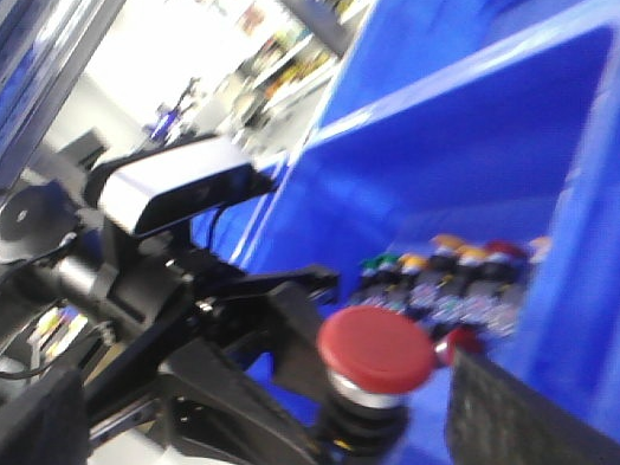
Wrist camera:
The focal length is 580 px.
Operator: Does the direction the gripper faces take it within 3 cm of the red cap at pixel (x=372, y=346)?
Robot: no
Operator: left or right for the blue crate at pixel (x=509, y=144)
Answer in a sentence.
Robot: For the blue crate at pixel (x=509, y=144), it's right.
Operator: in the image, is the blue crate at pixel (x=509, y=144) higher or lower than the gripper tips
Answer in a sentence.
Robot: The blue crate at pixel (x=509, y=144) is higher in the image.
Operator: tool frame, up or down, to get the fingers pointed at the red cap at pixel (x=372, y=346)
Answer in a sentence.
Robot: Go down.
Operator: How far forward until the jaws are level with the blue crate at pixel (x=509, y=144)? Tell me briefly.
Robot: About 37.9 cm.
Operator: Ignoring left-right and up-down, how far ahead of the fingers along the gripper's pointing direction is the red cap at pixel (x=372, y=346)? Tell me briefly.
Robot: Close to 7.1 cm.
